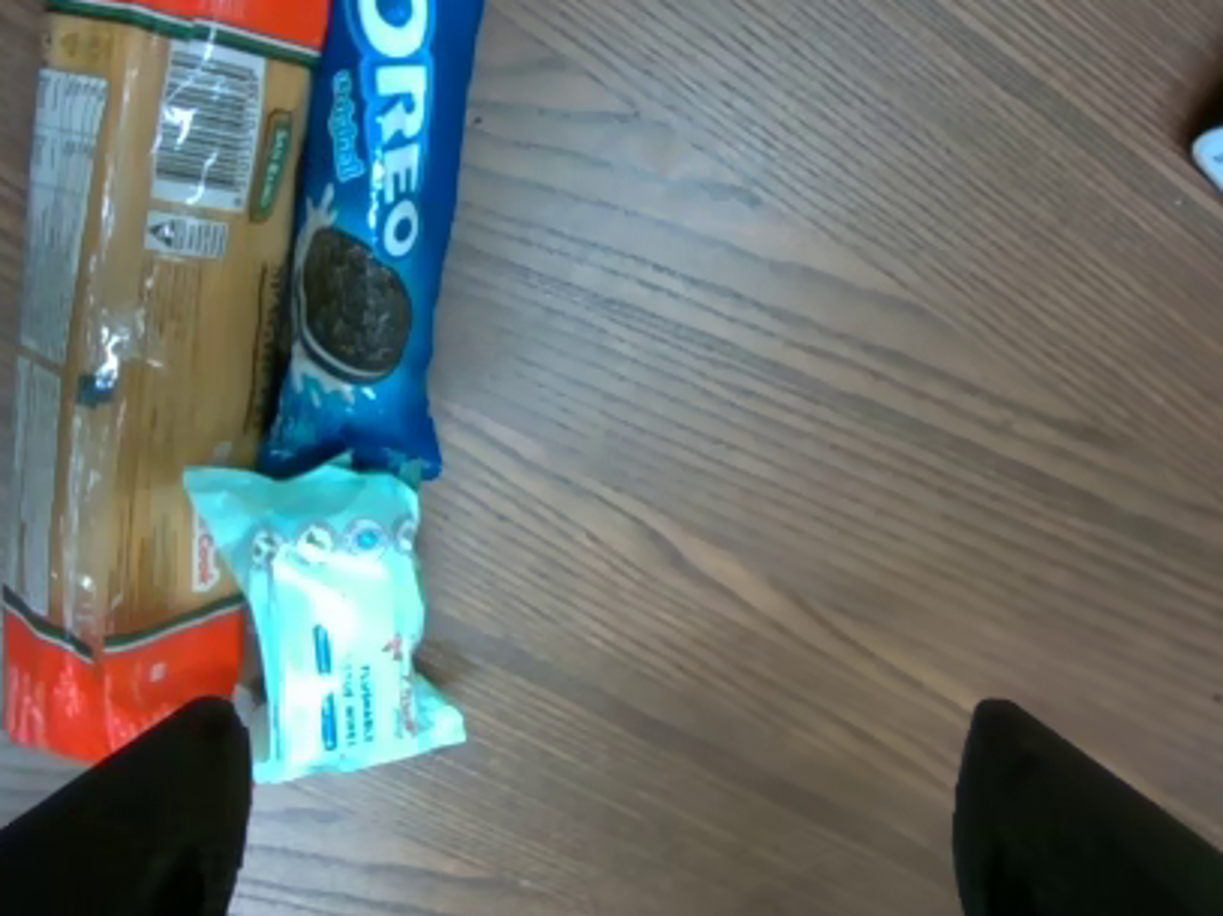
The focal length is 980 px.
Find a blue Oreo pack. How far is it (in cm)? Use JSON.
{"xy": [395, 61], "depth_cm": 28.5}
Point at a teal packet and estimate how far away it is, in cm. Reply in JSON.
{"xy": [317, 536], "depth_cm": 30.3}
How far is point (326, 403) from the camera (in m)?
0.31
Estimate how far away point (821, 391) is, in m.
0.37
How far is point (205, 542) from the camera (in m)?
0.31
